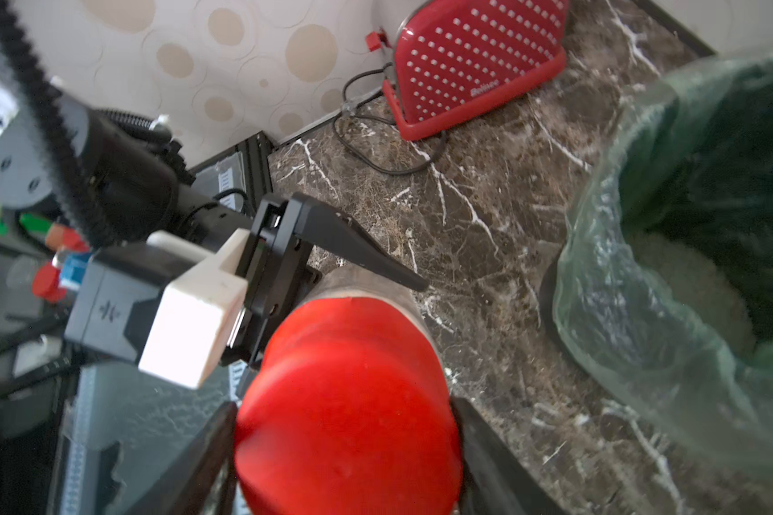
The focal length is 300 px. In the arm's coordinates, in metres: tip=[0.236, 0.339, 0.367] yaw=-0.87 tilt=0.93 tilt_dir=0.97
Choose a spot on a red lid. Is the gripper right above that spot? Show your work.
Red lid: at (346, 432)
Where the gripper would land: (345, 416)
Gap right in the image ≈ 0.007 m
Gap up in the image ≈ -0.002 m
Image right, in the arm's axes = (cos(yaw), sin(yaw)) = (cos(-0.87), sin(-0.87)) = (0.645, -0.764)
Image up, in the arm's axes = (-sin(yaw), cos(yaw)) = (0.764, 0.645)
Move = gap right * image right + gap up * image up = 0.007 * (0.645, -0.764) + (-0.002) * (0.764, 0.645) = (0.003, -0.007) m
New position = tip + move = (0.236, 0.339) + (0.003, -0.007) = (0.239, 0.332) m
Distance to move = sqrt(0.003^2 + (-0.007)^2) = 0.008 m
Lined up (within 0.02 m)? 0.008 < 0.02, so yes
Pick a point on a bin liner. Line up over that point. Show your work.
Bin liner: at (682, 178)
Where the gripper would land: (345, 416)
Gap right in the image ≈ 0.243 m
Gap up in the image ≈ 0.168 m
Image right, in the arm's axes = (cos(yaw), sin(yaw)) = (cos(-0.87), sin(-0.87)) = (0.645, -0.764)
Image up, in the arm's axes = (-sin(yaw), cos(yaw)) = (0.764, 0.645)
Move = gap right * image right + gap up * image up = 0.243 * (0.645, -0.764) + 0.168 * (0.764, 0.645) = (0.285, -0.077) m
New position = tip + move = (0.236, 0.339) + (0.285, -0.077) = (0.521, 0.262) m
Distance to move = sqrt(0.285^2 + (-0.077)^2) = 0.295 m
Lined up before moving (within 0.02 m)? 0.295 >= 0.02, so no
